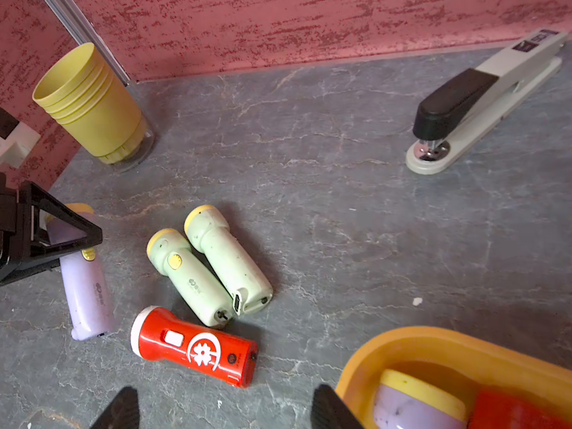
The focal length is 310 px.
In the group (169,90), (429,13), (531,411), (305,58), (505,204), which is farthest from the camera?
(169,90)

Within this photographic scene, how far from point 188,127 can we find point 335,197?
0.290m

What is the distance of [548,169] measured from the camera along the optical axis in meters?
0.296

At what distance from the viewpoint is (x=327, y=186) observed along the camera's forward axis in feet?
1.148

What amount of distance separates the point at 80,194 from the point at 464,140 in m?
0.556

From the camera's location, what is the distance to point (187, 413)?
256 millimetres

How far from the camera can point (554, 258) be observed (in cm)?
26.0

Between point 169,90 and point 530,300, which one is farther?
point 169,90

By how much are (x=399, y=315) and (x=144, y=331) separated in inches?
8.56

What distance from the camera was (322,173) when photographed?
361 millimetres

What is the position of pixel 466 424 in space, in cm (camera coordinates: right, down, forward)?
(9.9, 11.1, 19.3)

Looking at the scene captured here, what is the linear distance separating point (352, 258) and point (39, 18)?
72.3 centimetres

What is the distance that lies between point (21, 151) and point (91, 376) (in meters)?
0.235

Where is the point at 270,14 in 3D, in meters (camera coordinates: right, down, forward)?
(-0.027, -0.271, 0.468)

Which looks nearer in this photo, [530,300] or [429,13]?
[530,300]

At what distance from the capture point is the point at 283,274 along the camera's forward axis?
0.307 metres

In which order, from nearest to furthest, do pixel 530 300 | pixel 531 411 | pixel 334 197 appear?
pixel 531 411
pixel 530 300
pixel 334 197

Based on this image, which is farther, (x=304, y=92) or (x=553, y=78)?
(x=304, y=92)

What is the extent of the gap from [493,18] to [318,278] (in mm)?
330

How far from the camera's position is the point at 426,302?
26.3cm

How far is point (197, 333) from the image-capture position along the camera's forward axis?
0.259 meters

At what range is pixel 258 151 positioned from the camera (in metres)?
0.413

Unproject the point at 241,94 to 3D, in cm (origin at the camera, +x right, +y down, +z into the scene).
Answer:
(-7.4, -17.8, 49.6)
